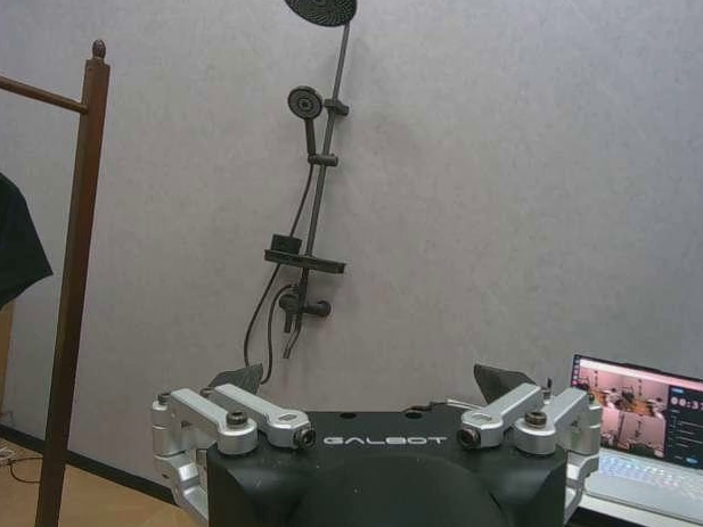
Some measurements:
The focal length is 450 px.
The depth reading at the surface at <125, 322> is 192 cm.
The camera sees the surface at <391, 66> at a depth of 159 cm.
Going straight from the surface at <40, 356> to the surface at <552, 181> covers 233 cm.
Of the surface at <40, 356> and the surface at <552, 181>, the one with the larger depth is the surface at <40, 356>.
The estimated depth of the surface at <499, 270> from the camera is 148 cm.
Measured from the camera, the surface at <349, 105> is 163 cm away.
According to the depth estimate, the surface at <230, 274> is 177 cm from the camera.
